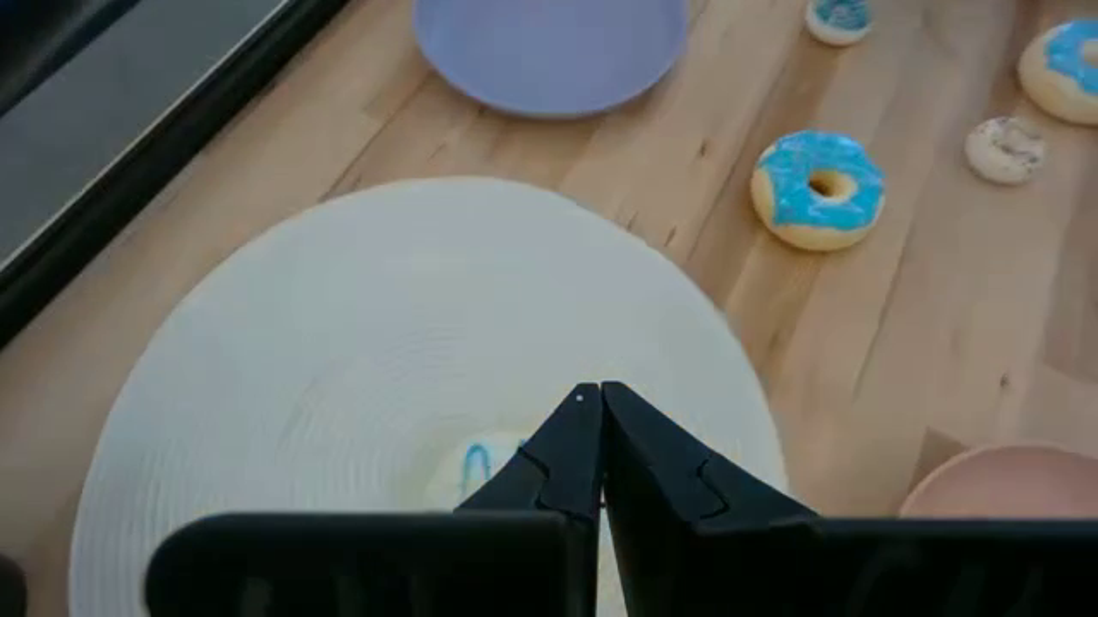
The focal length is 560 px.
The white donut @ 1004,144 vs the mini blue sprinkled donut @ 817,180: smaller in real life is the white donut.
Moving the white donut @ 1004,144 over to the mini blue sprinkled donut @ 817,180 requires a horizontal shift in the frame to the left.
